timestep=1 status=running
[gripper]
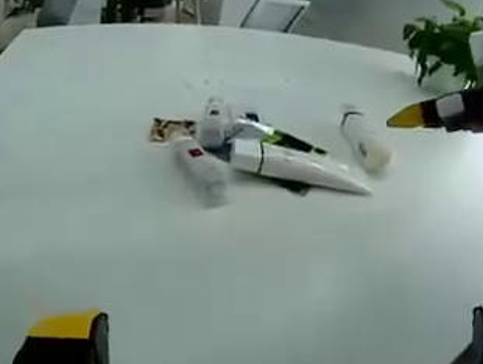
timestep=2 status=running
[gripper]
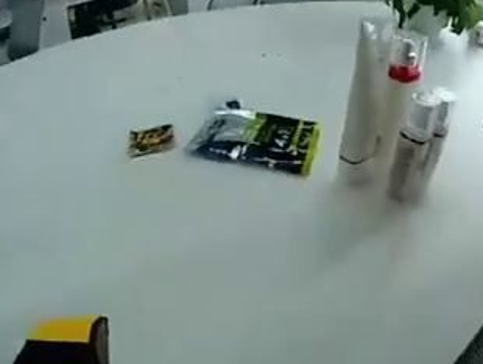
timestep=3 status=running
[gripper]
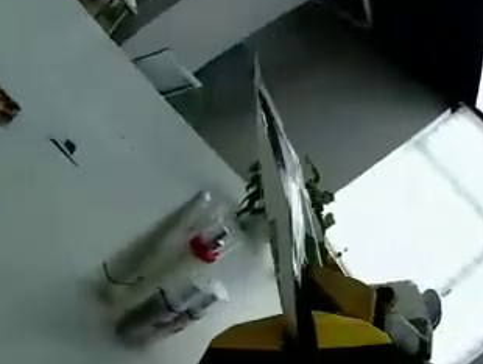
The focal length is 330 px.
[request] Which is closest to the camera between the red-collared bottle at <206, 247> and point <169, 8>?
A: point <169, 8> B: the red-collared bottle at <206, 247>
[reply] B: the red-collared bottle at <206, 247>
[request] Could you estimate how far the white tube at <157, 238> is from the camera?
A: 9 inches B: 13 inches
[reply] B: 13 inches
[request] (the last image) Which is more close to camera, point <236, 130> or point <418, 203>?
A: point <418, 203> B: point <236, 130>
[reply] A: point <418, 203>
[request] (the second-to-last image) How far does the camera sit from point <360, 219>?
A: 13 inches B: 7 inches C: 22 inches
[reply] A: 13 inches
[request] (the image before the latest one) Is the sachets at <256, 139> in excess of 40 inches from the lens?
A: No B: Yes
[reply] A: No
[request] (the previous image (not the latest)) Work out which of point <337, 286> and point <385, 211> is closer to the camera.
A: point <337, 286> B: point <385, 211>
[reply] A: point <337, 286>
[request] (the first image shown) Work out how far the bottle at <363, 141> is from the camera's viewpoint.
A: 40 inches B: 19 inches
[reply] B: 19 inches
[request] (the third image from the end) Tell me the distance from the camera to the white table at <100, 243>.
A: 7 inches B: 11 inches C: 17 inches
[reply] B: 11 inches
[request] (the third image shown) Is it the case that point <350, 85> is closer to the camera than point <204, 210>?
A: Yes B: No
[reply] B: No
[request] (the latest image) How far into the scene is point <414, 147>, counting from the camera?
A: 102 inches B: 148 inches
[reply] A: 102 inches
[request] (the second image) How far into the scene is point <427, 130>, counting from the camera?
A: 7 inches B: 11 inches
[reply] B: 11 inches
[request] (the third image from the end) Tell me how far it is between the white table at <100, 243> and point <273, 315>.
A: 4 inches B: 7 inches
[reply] B: 7 inches
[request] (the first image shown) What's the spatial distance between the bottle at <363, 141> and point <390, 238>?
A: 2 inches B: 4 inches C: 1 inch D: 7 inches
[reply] D: 7 inches
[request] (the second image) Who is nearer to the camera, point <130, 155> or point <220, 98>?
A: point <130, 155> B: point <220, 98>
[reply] A: point <130, 155>
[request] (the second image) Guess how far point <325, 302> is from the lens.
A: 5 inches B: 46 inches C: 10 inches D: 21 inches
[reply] C: 10 inches
